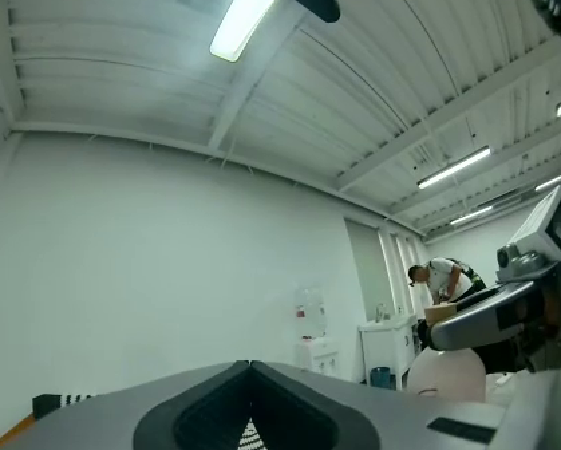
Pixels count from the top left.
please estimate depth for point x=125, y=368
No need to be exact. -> Somewhere near 85 centimetres.
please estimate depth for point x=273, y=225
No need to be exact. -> Somewhere near 218 centimetres.
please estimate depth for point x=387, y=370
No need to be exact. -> Somewhere near 186 centimetres.
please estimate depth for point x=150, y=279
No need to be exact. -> Somewhere near 123 centimetres.
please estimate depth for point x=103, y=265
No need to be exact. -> Somewhere near 106 centimetres.
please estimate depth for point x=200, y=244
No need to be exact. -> Somewhere near 159 centimetres.
